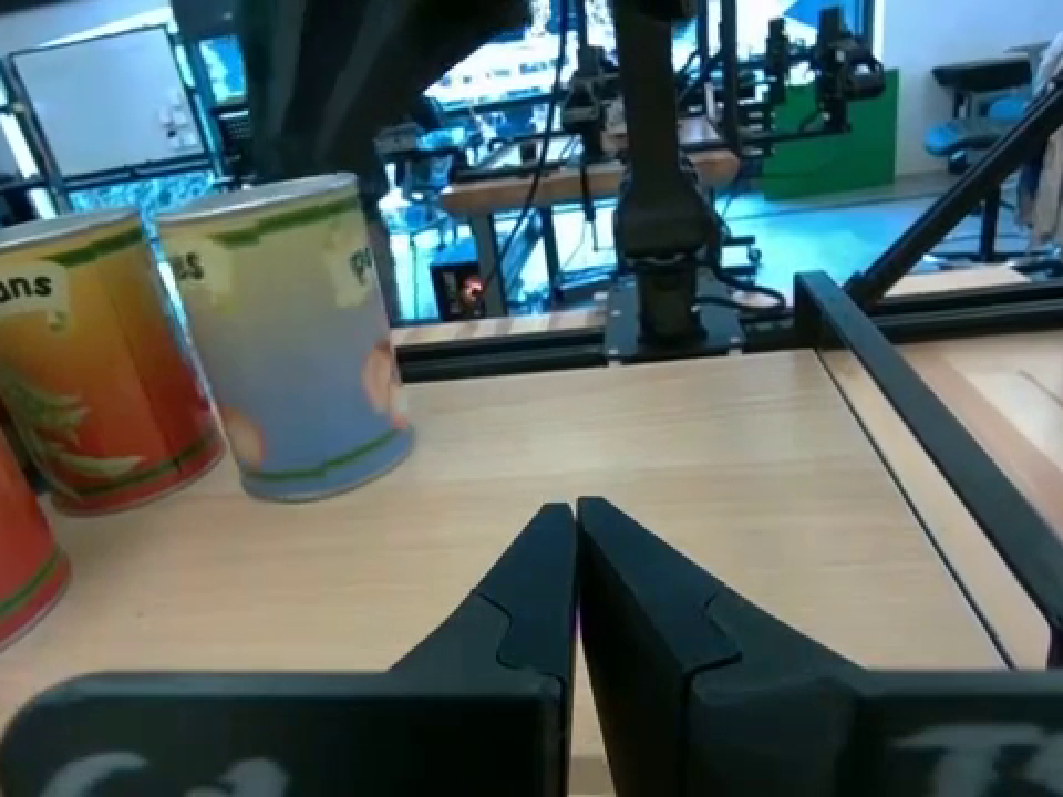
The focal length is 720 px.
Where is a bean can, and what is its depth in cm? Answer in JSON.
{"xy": [266, 244], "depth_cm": 22.3}
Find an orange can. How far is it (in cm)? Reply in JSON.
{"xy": [49, 284], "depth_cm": 22.9}
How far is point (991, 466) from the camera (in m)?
0.147
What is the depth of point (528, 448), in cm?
26.1
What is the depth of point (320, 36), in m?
0.222
